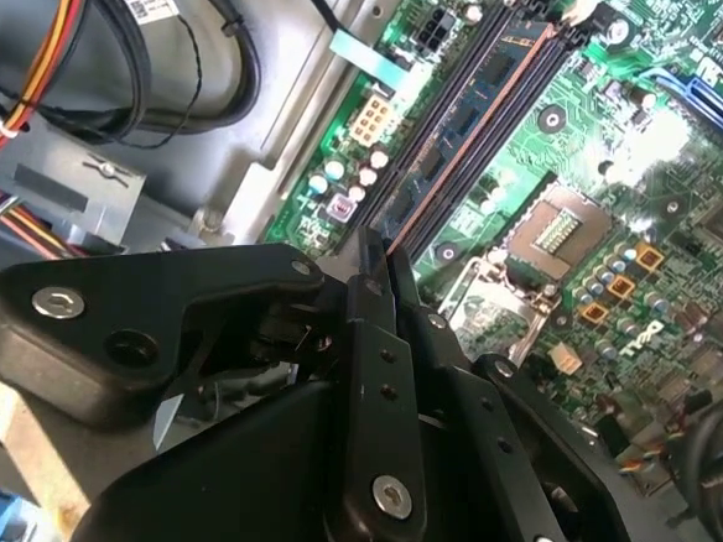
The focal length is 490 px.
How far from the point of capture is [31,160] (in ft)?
0.570

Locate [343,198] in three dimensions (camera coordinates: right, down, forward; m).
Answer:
(-0.008, -0.032, 0.219)

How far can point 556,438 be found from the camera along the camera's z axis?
98 mm

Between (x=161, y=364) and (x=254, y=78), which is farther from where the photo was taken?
(x=254, y=78)

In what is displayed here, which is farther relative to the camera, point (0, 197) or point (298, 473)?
point (0, 197)

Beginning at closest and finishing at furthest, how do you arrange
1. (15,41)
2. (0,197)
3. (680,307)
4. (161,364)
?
1. (161,364)
2. (0,197)
3. (15,41)
4. (680,307)

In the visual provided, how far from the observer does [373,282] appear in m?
0.126

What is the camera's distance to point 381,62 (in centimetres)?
18.2

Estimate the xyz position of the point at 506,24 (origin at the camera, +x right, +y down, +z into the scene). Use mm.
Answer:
(55, -94, 186)

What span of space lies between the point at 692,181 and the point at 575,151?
0.191ft

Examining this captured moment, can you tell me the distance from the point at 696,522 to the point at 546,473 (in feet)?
0.652

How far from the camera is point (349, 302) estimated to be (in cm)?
11.3

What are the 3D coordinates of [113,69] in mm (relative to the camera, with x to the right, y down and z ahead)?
(-107, -87, 209)

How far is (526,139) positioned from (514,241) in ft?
0.158

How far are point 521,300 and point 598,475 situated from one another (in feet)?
0.524

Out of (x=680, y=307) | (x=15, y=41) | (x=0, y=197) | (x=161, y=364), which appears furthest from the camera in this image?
(x=680, y=307)

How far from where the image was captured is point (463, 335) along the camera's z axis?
0.866 feet

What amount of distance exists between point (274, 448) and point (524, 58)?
17.6 cm

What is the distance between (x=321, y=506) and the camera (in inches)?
2.56

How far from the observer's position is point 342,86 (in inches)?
8.33

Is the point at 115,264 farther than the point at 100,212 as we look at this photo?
No

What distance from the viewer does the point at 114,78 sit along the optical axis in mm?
211

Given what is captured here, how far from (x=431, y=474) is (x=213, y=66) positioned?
19.7cm
